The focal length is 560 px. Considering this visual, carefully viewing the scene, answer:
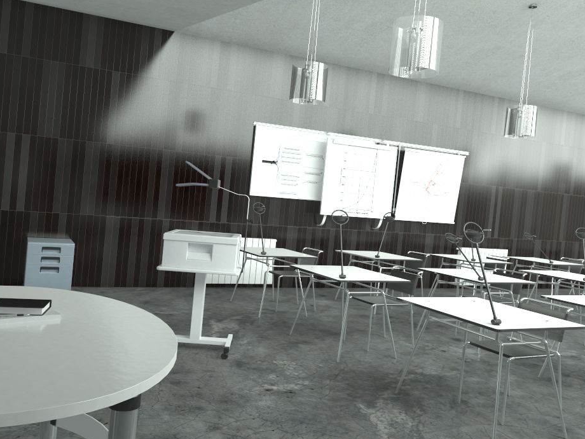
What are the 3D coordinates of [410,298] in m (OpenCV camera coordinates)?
(0.79, 0.52, 3.77)

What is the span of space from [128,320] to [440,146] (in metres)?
7.71

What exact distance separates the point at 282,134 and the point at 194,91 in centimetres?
132

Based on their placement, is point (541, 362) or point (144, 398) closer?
point (144, 398)

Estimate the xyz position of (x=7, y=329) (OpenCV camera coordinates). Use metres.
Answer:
(-0.94, 0.36, 1.85)

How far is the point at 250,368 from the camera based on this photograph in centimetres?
414

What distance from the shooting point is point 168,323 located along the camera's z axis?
5307 millimetres

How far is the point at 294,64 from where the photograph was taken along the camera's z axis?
5.60 meters

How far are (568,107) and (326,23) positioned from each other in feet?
17.8

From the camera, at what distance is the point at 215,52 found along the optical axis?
289 inches

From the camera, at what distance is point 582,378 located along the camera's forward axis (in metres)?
4.56

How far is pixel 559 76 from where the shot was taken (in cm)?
888

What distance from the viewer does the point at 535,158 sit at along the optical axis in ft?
32.7

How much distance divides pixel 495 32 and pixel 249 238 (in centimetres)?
429

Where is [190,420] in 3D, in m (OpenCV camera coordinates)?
(-0.56, 1.11, 3.12)

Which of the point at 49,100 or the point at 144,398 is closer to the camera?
the point at 144,398

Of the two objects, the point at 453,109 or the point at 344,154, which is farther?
the point at 453,109

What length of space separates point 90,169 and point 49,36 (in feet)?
5.21

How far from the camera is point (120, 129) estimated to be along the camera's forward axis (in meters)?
6.86

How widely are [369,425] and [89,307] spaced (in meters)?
1.78

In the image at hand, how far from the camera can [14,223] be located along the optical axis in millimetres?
6412

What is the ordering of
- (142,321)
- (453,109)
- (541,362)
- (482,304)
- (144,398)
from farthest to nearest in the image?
(453,109), (541,362), (482,304), (144,398), (142,321)

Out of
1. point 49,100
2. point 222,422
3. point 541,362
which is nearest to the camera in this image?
point 222,422
